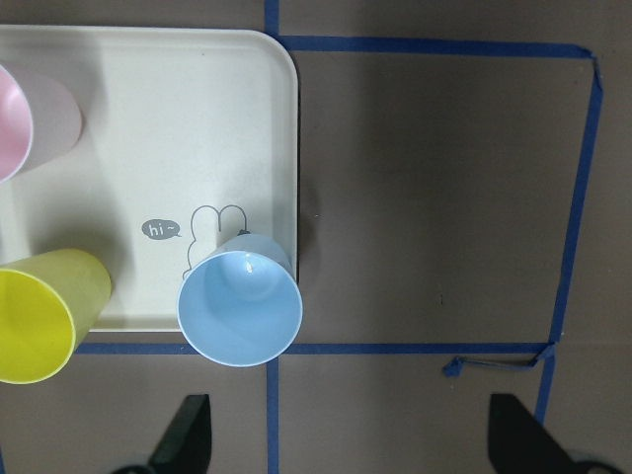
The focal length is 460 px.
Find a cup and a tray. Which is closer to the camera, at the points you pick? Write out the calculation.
Cup: at (55, 291), depth: about 27.1 cm
Tray: at (181, 162), depth: about 33.7 cm
Comparison: 27.1 < 33.7
Answer: cup
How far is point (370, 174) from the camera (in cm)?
34.7
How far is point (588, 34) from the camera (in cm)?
32.7
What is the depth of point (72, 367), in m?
0.379
